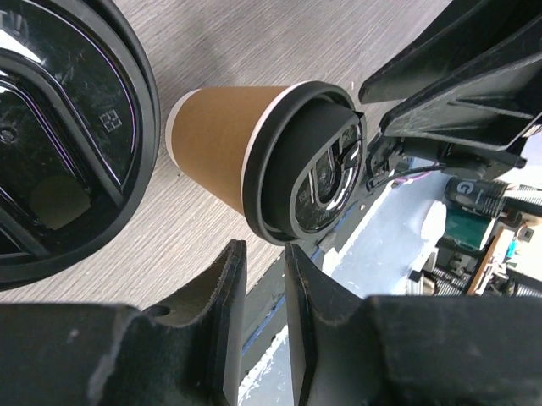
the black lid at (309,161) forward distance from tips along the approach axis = 2.5 cm
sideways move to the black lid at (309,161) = right 2.0 cm
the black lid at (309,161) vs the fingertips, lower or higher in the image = higher
